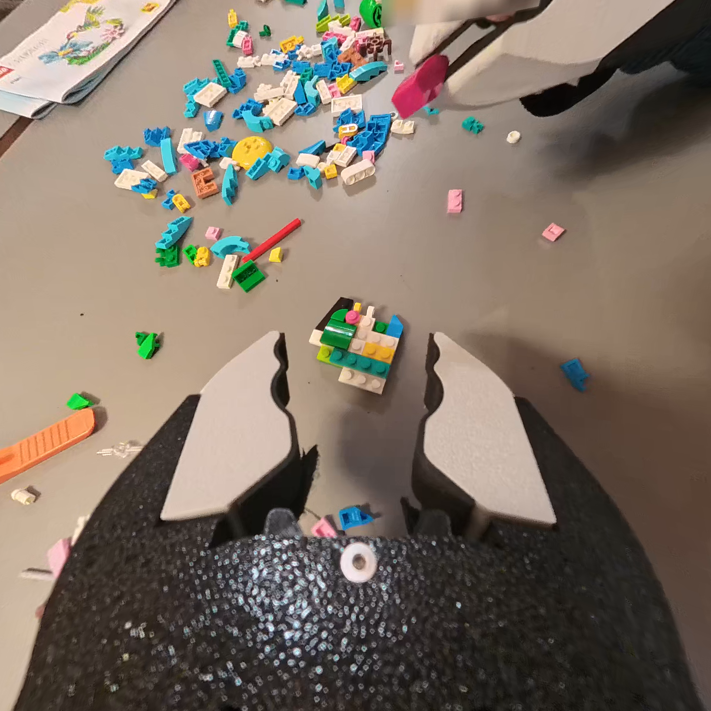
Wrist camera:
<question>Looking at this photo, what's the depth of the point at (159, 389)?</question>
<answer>178 millimeters.</answer>
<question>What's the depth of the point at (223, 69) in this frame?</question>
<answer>268 millimeters.</answer>
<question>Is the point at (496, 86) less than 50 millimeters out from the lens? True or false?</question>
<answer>False.</answer>
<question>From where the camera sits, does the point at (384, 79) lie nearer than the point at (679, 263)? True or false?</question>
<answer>False.</answer>
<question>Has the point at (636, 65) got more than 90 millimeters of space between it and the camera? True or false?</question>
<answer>True.</answer>
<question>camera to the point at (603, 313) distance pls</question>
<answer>161 millimeters.</answer>
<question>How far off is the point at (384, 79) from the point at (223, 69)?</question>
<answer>147 millimeters.</answer>
